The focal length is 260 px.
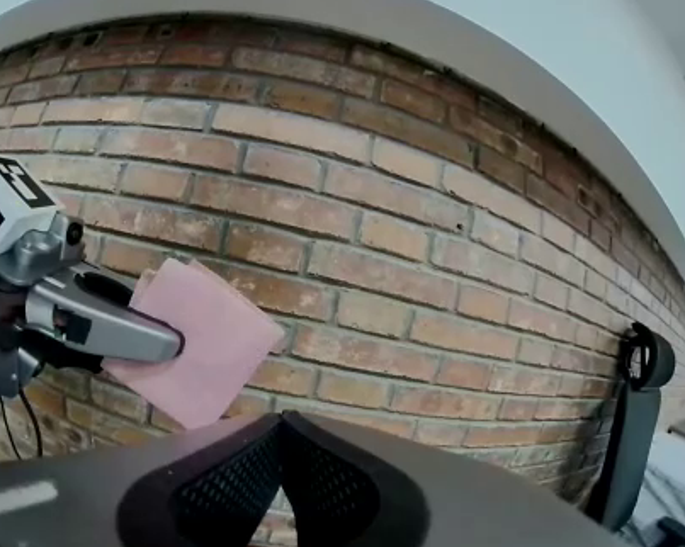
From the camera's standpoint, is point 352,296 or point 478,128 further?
point 478,128

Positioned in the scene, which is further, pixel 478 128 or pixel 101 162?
pixel 478 128

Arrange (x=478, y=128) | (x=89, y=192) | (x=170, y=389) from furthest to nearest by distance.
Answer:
1. (x=478, y=128)
2. (x=89, y=192)
3. (x=170, y=389)

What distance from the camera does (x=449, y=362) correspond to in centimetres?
41.1

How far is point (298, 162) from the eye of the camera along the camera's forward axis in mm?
351

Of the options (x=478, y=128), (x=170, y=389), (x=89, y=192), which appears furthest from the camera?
(x=478, y=128)

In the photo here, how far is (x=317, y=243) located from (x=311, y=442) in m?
0.30

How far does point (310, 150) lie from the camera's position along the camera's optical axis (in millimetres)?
356

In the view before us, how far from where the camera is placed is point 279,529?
34.8cm

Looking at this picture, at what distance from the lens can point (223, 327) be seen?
0.16 meters

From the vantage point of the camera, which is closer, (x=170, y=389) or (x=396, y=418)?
(x=170, y=389)

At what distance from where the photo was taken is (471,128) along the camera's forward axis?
16.59 inches

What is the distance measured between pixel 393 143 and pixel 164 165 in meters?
0.35

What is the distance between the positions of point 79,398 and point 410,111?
2.440 ft

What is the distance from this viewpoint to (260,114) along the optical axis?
0.34m

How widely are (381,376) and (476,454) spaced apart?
0.981 feet

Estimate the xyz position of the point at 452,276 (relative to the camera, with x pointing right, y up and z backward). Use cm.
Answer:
(17.6, -0.3, -40.9)

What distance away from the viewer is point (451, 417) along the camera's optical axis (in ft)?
1.37

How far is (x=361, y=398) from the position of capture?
0.38 m

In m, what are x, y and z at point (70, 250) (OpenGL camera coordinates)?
(-0.195, 0.021, -0.123)

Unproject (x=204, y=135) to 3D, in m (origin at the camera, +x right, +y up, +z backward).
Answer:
(-0.192, 0.209, -0.319)

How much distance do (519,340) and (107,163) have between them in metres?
0.77

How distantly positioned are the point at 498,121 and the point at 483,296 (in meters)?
0.33
